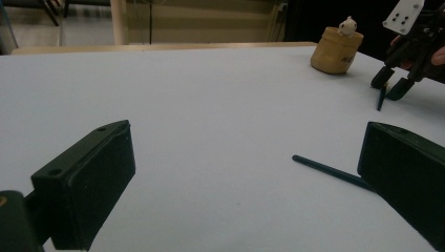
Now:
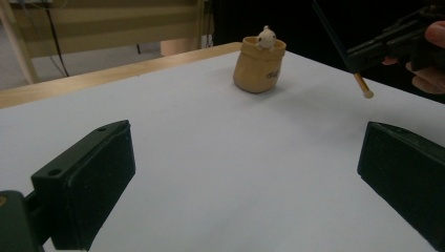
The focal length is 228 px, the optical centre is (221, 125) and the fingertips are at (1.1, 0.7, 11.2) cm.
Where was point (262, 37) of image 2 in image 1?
[345, 24]
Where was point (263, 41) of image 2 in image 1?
[345, 28]
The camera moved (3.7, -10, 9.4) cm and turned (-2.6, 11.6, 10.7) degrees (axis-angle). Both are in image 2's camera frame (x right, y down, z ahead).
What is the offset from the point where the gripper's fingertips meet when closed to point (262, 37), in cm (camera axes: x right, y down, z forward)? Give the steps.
Same point in image 1: (345, 24)
Lens distortion: small
Corrected for the turn = (345, 24) rotated by (2.6, -11.6, -10.7) degrees = (273, 3)
Shift in y = 3 - 37 = -34 px
Pixels from centre = 3 - 125 = -122 px
Depth = (focal length · move down - pixels from centre · move ahead) / shift = (228 · (-10) - (-122) · 9.4) / (-34) = (-2280 - (-1146.8)) / (-34) = -1133.2 / (-34) = 33.3 cm
Right of the camera ≈ 6.1 cm
Down from the camera ≈ -12.9 cm
Offset = (right, down, depth) - fingertips = (6.1, -12.9, 33.3) - (1.1, 0.7, 11.2) = (5.0, -13.6, 22.1) cm
Would the fingertips close on that exact spot? no
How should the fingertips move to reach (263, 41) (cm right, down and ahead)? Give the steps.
Same point in image 1: (345, 28)
Lens distortion: small
Corrected for the turn = (345, 28) rotated by (2.6, -11.6, -10.7) degrees = (273, 7)
Shift in y = 7 - 41 = -34 px
Pixels from centre = 7 - 125 = -118 px
Depth = (focal length · move down - pixels from centre · move ahead) / shift = (228 · (-10) - (-118) · 9.4) / (-34) = (-2280 - (-1109.2)) / (-34) = -1170.8 / (-34) = 34.4 cm
Right of the camera ≈ 6.5 cm
Down from the camera ≈ -12.7 cm
Offset = (right, down, depth) - fingertips = (6.5, -12.7, 34.4) - (1.1, 0.7, 11.2) = (5.4, -13.4, 23.2) cm
Would the fingertips close on that exact spot? no
